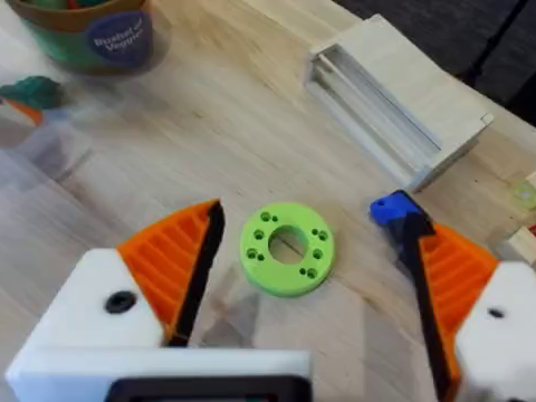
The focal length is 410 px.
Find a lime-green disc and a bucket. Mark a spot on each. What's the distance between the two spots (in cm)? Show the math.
Lime-green disc: pixel (288, 279), depth: about 36.2 cm
Bucket: pixel (94, 38), depth: about 39.0 cm
Gap in the image plane: about 29.2 cm
Depth gap = 39.0 - 36.2 = 2.8 cm
Distance = sqrt(gap in the image plane^2 + depth gap^2) = sqrt(29.2^2 + 2.8^2) = 29.3 cm
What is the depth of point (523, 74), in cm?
182.3
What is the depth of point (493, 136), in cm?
49.1
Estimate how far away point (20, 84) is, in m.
0.401
